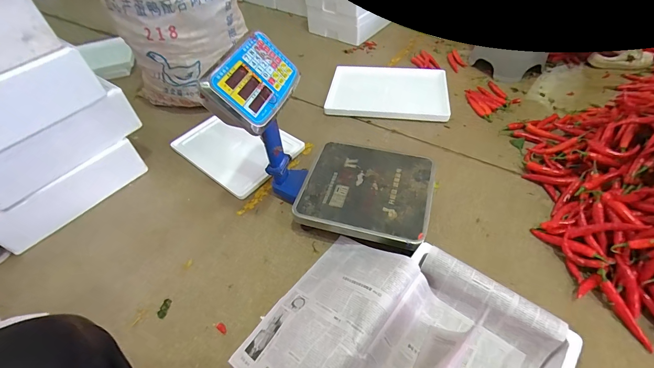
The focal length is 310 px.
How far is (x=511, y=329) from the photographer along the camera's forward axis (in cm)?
62.3

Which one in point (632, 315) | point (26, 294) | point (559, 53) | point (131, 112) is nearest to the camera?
point (632, 315)

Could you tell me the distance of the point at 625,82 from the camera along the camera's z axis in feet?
3.79

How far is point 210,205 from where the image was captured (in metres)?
0.93

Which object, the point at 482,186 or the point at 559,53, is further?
the point at 559,53

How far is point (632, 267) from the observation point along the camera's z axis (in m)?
0.68

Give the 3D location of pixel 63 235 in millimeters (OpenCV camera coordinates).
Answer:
(-749, 145, 893)

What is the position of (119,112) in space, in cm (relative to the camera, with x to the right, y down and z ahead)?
(-59.1, -20.4, 89.5)

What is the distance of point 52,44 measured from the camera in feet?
2.48

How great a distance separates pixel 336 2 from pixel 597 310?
143.5 cm

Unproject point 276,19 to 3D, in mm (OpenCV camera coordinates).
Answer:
(-278, -914, 1742)

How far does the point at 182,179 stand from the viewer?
39.05 inches

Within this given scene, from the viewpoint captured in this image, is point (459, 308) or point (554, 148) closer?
point (459, 308)

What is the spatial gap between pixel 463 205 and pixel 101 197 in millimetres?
1075

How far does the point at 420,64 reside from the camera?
1317 millimetres

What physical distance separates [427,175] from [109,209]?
947 mm

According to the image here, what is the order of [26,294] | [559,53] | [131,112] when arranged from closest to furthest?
[26,294]
[131,112]
[559,53]

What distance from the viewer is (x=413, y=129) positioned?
109.7 centimetres

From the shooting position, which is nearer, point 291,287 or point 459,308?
point 459,308

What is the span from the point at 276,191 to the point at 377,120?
474 mm

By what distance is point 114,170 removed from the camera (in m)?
0.96

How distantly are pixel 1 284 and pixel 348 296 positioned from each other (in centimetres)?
87.1

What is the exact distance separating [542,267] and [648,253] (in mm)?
193
